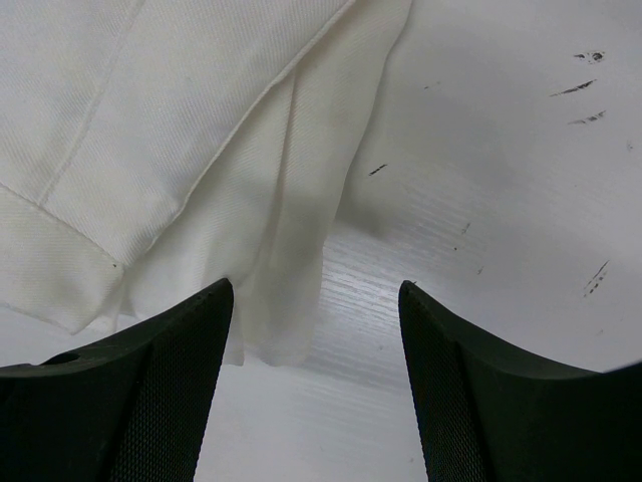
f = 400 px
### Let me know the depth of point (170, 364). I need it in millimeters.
91 millimeters

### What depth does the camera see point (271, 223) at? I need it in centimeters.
15.6 centimeters

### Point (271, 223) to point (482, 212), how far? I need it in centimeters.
8.7 centimeters

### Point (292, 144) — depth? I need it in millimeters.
146 millimeters

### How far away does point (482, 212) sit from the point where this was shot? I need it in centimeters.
16.4 centimeters

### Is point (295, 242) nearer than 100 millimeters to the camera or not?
no

